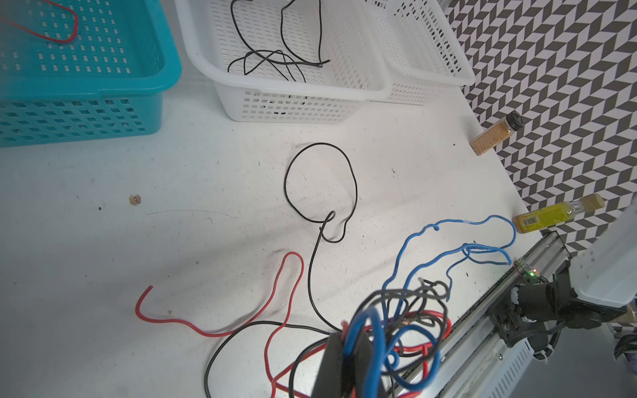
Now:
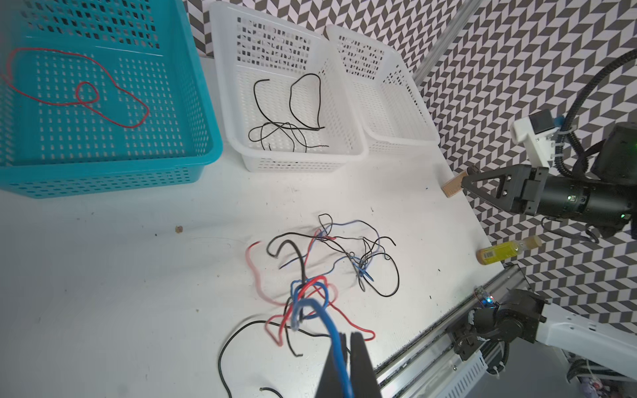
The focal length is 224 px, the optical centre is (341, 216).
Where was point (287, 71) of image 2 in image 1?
out of view
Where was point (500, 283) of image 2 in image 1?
[539, 254]
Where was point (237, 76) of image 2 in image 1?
out of view
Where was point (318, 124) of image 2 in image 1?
[319, 60]
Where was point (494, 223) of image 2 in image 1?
[529, 184]
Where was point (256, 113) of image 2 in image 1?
[237, 41]
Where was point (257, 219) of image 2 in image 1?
[248, 184]
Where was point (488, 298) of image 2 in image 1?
[530, 272]
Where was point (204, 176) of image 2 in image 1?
[167, 125]
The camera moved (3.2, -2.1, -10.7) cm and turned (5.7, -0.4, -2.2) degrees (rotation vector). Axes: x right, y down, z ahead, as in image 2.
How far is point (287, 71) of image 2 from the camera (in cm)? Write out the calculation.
In image 1: out of view, so can't triangulate
Estimated depth ≈ 60.0 cm
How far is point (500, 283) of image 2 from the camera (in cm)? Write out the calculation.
In image 1: (539, 254)
Lens distortion: small
Corrected for the turn = (539, 254) rotated by (-5.7, 0.4, 2.2) degrees = (545, 286)
Shift in x = 545 − 500 = 45 px
Pixels from centre = 545 − 341 = 204 px
Depth = (focal length × move right − pixels from centre × move ahead) / shift = (224 × 3.2 − 204 × (-10.7)) / 45 = (716.8 − (-2182.8)) / 45 = 2899.6 / 45 = 64.4 cm
